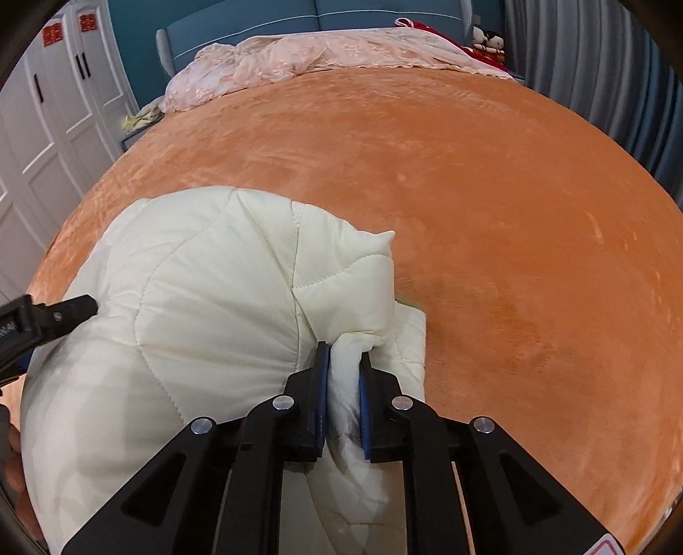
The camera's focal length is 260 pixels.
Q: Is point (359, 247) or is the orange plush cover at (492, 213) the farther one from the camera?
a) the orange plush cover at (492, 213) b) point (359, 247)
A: a)
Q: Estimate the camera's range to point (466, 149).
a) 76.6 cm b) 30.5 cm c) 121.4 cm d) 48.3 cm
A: b)
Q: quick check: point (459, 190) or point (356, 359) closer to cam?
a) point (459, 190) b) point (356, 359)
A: b)
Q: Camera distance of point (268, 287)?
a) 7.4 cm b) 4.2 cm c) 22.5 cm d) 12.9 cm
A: d)
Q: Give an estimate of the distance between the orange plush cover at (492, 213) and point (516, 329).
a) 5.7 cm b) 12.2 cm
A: b)
